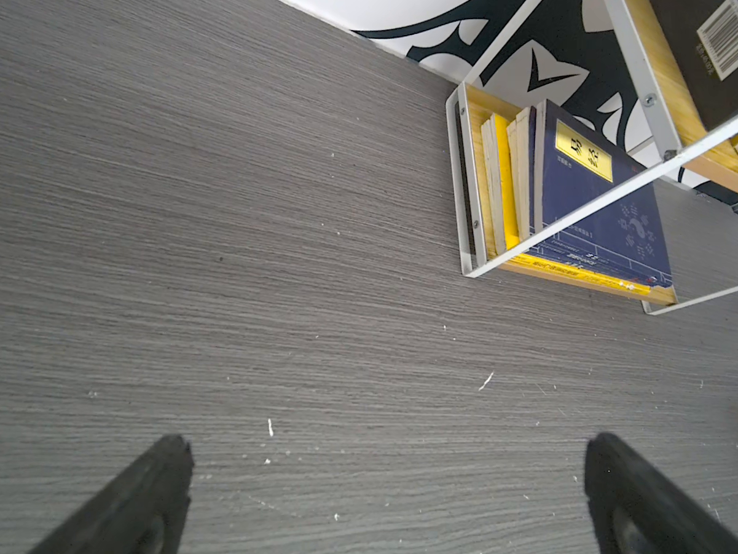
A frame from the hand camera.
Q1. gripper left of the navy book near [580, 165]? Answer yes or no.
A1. Yes.

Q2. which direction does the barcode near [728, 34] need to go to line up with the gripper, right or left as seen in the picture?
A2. Left.

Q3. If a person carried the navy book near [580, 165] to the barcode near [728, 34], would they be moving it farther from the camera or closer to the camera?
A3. Closer.

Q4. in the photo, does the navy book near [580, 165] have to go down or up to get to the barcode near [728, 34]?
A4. Up.

